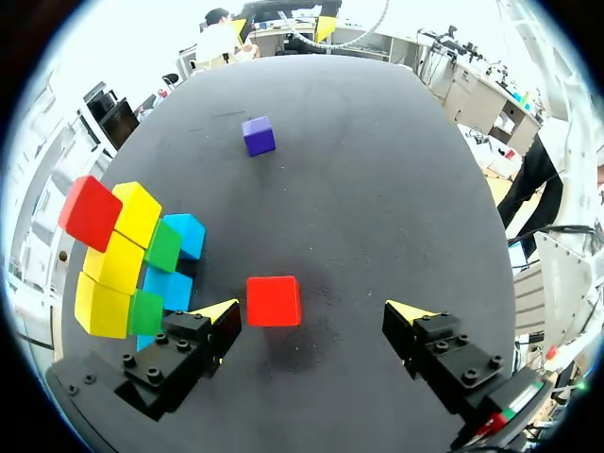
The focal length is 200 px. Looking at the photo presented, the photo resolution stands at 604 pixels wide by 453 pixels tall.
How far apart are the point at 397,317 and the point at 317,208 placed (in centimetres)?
11.7

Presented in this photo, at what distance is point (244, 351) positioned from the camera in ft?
0.411

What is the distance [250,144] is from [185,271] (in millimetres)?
143

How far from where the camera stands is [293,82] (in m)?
0.300

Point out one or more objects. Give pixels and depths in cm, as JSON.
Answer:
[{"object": "loose red cube", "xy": [274, 301], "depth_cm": 11.2}]

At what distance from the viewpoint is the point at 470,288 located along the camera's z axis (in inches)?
5.43

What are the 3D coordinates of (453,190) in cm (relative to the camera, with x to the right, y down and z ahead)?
(16.7, -4.8, 18.6)

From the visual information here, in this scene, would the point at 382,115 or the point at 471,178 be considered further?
the point at 382,115

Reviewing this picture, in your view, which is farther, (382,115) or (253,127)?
(382,115)

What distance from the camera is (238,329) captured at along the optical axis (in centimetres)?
10.3

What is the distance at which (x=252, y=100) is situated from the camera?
272 millimetres

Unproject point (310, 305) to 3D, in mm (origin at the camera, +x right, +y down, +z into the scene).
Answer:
(0, 55, 141)

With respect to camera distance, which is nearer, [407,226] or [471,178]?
[407,226]

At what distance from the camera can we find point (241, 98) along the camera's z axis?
0.279m

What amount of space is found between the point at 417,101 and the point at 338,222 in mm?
318

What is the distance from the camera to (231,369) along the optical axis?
11.8 centimetres

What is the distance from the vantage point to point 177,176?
202 millimetres

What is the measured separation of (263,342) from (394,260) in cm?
12.3
